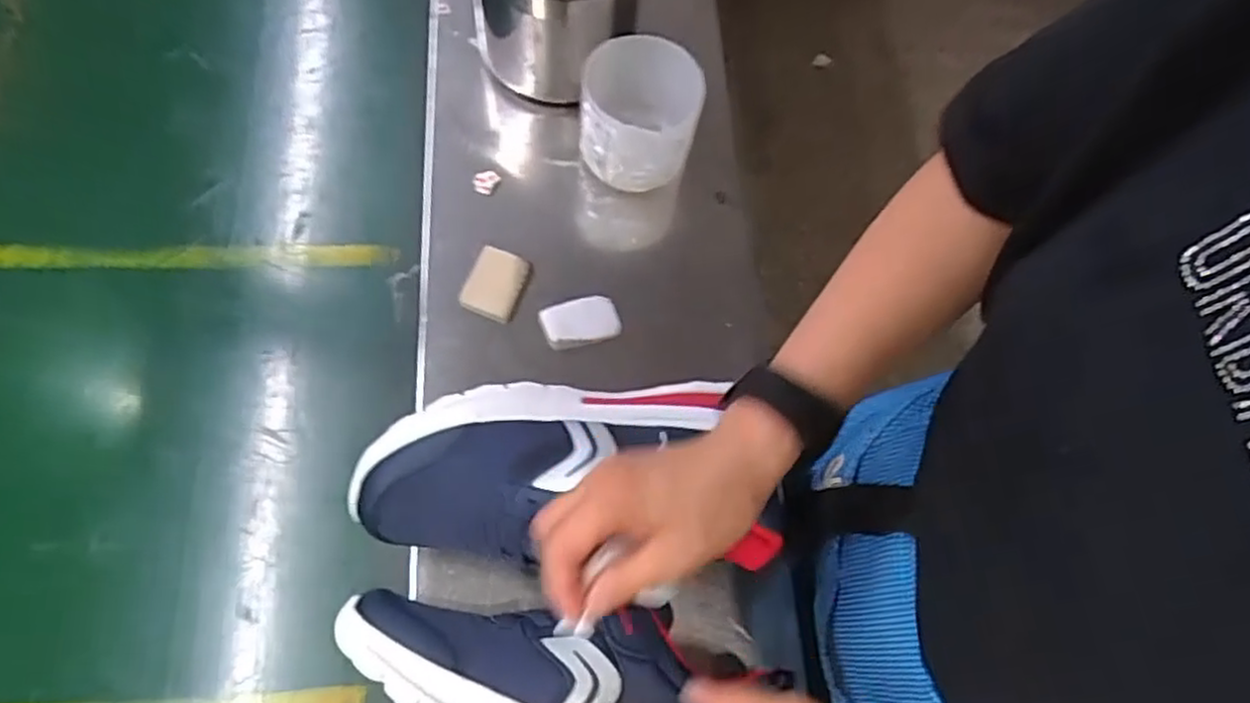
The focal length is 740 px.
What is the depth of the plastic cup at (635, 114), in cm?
60.5
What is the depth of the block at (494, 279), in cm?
58.5
